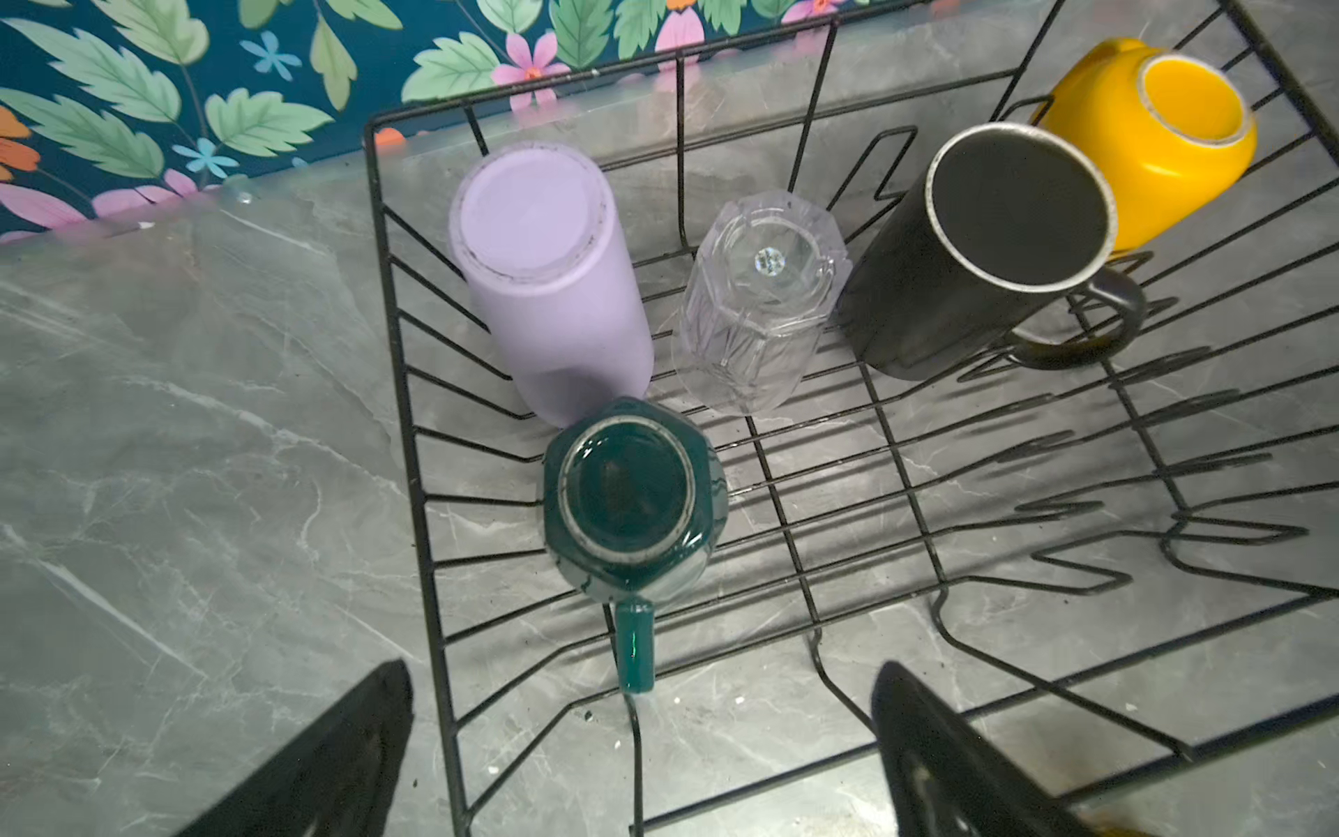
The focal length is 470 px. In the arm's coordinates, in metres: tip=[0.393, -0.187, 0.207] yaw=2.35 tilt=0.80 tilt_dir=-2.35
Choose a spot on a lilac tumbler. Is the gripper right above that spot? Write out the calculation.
Lilac tumbler: at (537, 231)
Where the gripper would land: (641, 647)
Error right in the image ≈ -0.035 m
Error up in the image ≈ 0.131 m
Image right, in the arm's axes = (cos(yaw), sin(yaw)) = (cos(2.35), sin(2.35)) = (-0.703, 0.711)
Image up, in the arm's axes = (-sin(yaw), cos(yaw)) = (-0.711, -0.703)
Move = error right · image right + error up · image up = -0.035 · (-0.703, 0.711) + 0.131 · (-0.711, -0.703) = (-0.069, -0.117) m
New position = tip + move = (0.393, -0.187) + (-0.069, -0.117) = (0.324, -0.304) m
Distance to move = √((-0.069)² + (-0.117)²) = 0.136 m
Lined up (within 0.02 m)? 0.136 ≥ 0.02, so no
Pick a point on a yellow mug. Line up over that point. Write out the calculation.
Yellow mug: at (1151, 111)
Where the gripper would land: (641, 647)
Error right in the image ≈ 0.225 m
Error up in the image ≈ 0.204 m
Image right, in the arm's axes = (cos(yaw), sin(yaw)) = (cos(2.35), sin(2.35)) = (-0.703, 0.711)
Image up, in the arm's axes = (-sin(yaw), cos(yaw)) = (-0.711, -0.703)
Move = error right · image right + error up · image up = 0.225 · (-0.703, 0.711) + 0.204 · (-0.711, -0.703) = (-0.303, 0.017) m
New position = tip + move = (0.393, -0.187) + (-0.303, 0.017) = (0.090, -0.170) m
Distance to move = √((-0.303)² + 0.017²) = 0.303 m
Lined up before the move (within 0.02 m)? 0.303 ≥ 0.02, so no
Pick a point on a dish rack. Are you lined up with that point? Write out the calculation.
Dish rack: at (1192, 527)
Where the gripper would land: (641, 647)
Error right in the image ≈ 0.338 m
Error up in the image ≈ 0.052 m
Image right, in the arm's axes = (cos(yaw), sin(yaw)) = (cos(2.35), sin(2.35)) = (-0.703, 0.711)
Image up, in the arm's axes = (-sin(yaw), cos(yaw)) = (-0.711, -0.703)
Move = error right · image right + error up · image up = 0.338 · (-0.703, 0.711) + 0.052 · (-0.711, -0.703) = (-0.275, 0.204) m
New position = tip + move = (0.393, -0.187) + (-0.275, 0.204) = (0.118, 0.017) m
Distance to move = √((-0.275)² + 0.204²) = 0.342 m
Lined up (within 0.02 m)? 0.342 ≥ 0.02, so no
